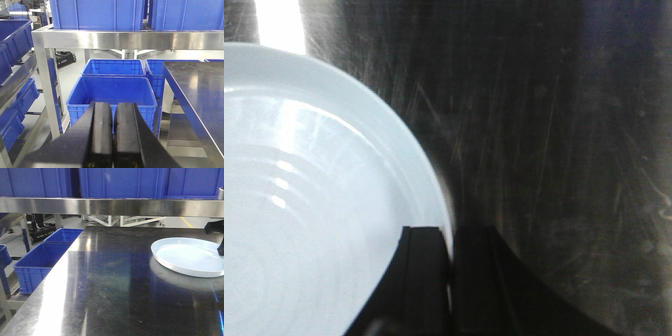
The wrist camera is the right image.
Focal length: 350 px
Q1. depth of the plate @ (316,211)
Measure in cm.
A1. 13.9 centimeters

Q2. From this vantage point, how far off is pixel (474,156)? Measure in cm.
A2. 14.6 centimeters

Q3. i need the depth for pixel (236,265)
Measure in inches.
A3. 5.4 inches

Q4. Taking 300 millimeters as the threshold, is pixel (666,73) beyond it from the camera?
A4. no

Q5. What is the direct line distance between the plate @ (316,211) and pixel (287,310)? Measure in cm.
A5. 3.9 centimeters

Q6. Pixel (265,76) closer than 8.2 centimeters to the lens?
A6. no

